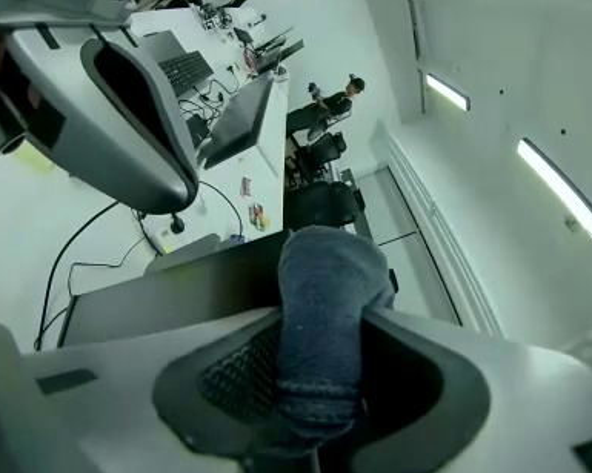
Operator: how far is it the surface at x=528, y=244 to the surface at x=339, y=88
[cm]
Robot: 406 cm
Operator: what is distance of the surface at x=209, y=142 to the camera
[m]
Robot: 0.82 m
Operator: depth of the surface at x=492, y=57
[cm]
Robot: 169 cm
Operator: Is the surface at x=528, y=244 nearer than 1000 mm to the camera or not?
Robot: no
